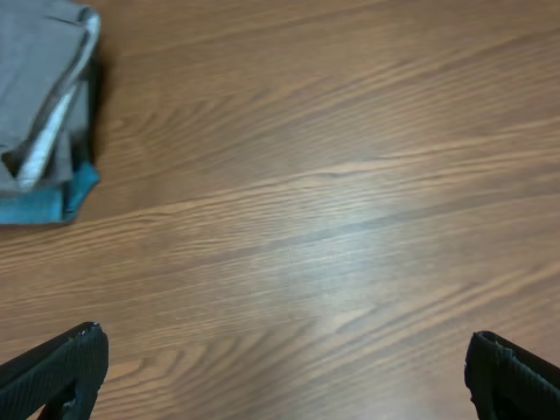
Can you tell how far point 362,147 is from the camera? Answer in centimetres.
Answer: Somewhere near 45.1 centimetres.
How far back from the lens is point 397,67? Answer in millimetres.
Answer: Looks like 477 millimetres.
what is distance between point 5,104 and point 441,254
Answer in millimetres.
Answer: Just about 461 millimetres.
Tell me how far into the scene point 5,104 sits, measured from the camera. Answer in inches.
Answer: That's 13.9 inches.
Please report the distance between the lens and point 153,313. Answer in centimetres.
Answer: The camera is 41.2 centimetres from point 153,313.
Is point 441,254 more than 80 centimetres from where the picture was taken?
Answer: No.
